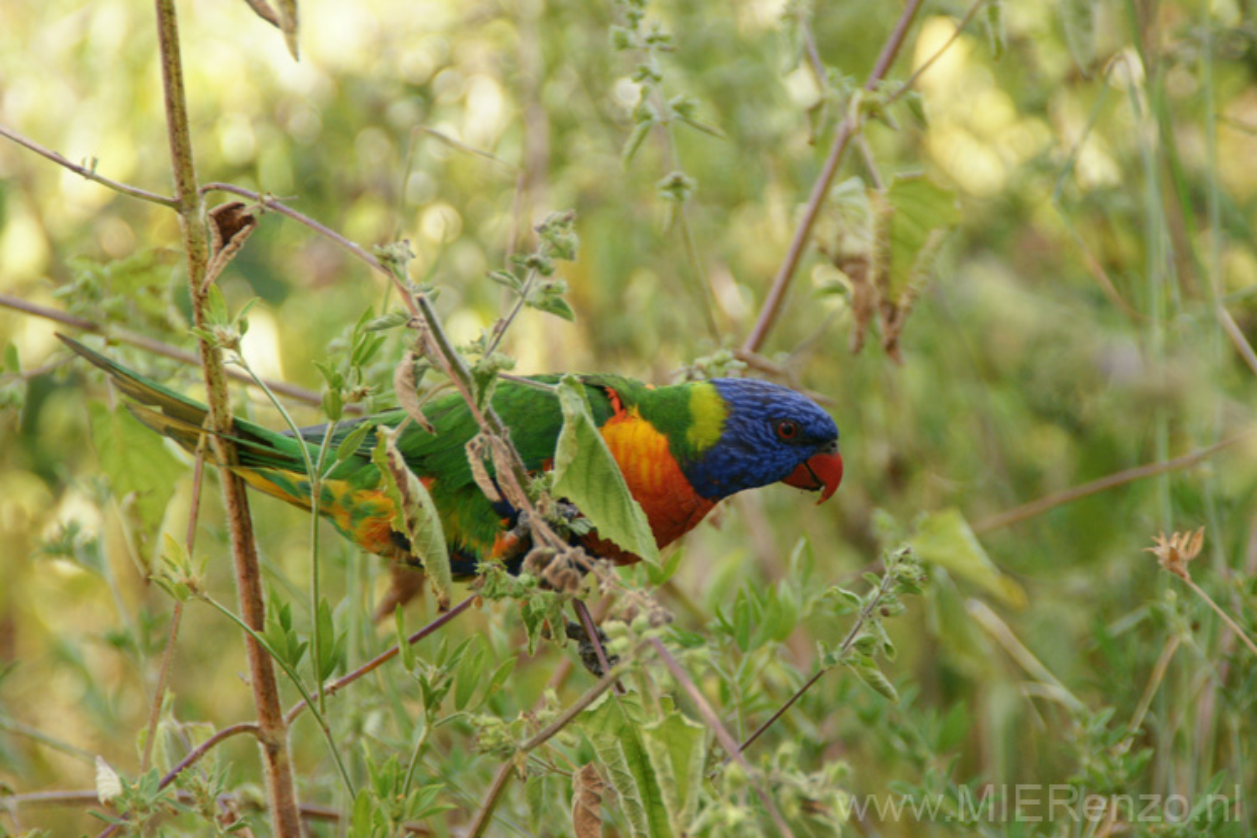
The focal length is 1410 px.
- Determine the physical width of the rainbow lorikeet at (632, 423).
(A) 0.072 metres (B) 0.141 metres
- A
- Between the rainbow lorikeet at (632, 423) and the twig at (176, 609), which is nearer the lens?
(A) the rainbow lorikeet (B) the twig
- B
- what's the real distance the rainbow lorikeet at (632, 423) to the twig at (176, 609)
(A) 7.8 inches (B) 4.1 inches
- A
